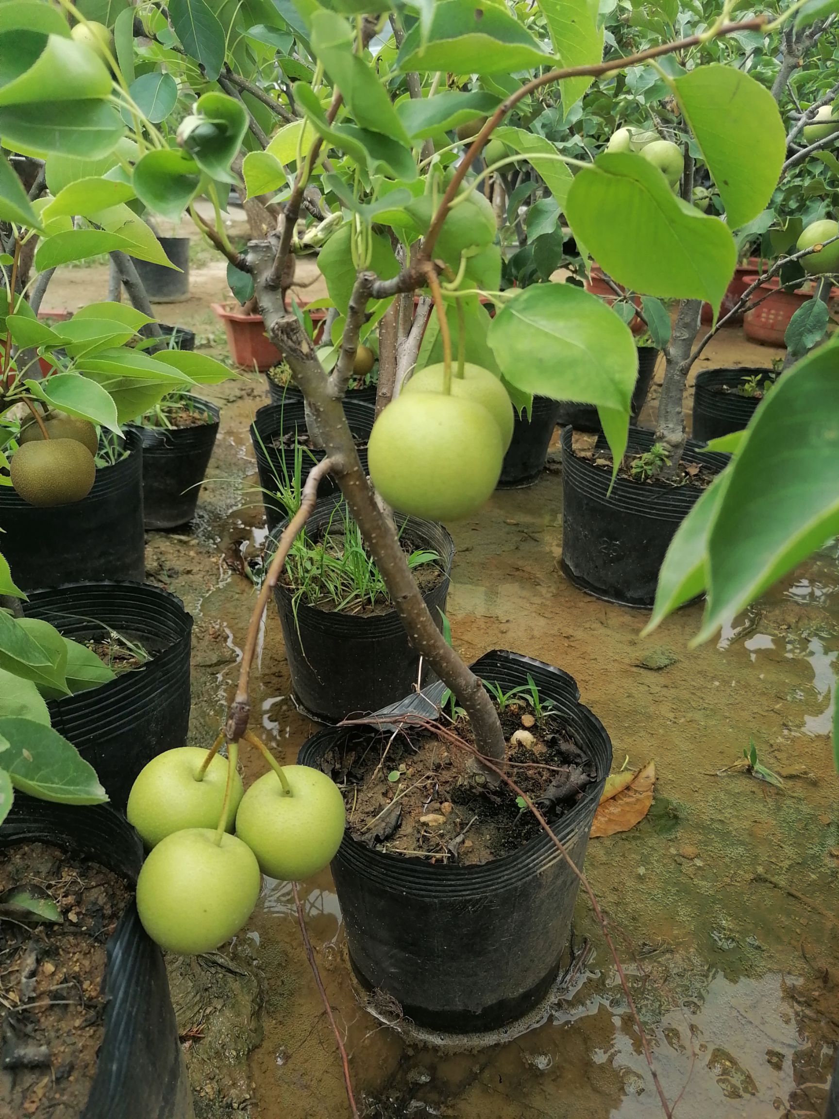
Looking through the camera, the thin branch near column 549, row 79 is about 682mm away.
In the real world, the longest dimension of the tree branch near column 369, row 510 is about 457mm.
